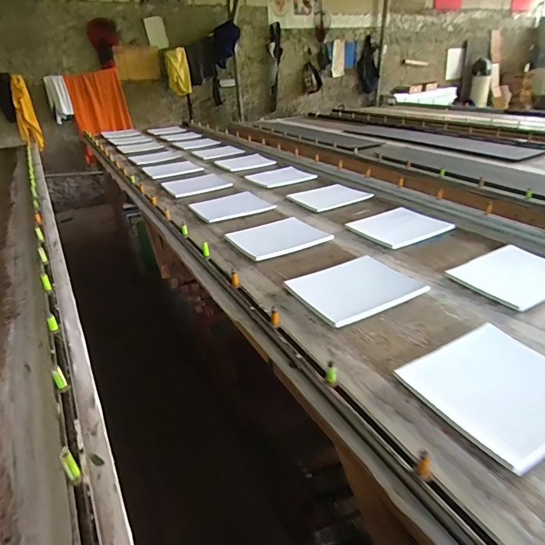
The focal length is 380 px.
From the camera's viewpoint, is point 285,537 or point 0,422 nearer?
point 0,422

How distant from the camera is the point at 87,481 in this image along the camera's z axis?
502mm

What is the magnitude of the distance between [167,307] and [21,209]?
974 millimetres

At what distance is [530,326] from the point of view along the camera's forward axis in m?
0.808

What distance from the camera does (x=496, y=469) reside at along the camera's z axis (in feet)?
1.742

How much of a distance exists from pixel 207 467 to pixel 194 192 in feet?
3.660

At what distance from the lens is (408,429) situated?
594mm

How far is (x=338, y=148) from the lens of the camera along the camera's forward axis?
2368 millimetres

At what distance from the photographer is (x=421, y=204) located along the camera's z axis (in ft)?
4.668

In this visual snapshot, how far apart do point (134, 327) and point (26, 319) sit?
4.996 ft

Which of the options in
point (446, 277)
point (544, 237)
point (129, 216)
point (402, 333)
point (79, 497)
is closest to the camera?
point (79, 497)

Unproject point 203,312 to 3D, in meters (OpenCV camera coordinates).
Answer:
(-0.290, 0.167, 1.619)

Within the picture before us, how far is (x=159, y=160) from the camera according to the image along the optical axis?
222.8cm

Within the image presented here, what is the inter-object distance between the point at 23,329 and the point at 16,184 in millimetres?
1399

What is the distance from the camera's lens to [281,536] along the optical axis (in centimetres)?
131.3

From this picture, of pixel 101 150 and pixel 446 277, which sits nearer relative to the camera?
pixel 446 277

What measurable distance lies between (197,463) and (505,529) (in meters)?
1.280

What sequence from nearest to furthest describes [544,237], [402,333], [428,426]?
[428,426]
[402,333]
[544,237]

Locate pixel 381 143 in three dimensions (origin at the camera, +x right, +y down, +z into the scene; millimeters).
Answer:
(686, -814, 2421)

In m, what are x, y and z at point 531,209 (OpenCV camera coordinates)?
(1.076, -0.263, 1.598)

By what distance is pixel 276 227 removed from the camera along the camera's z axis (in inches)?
50.81

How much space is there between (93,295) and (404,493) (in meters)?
2.410
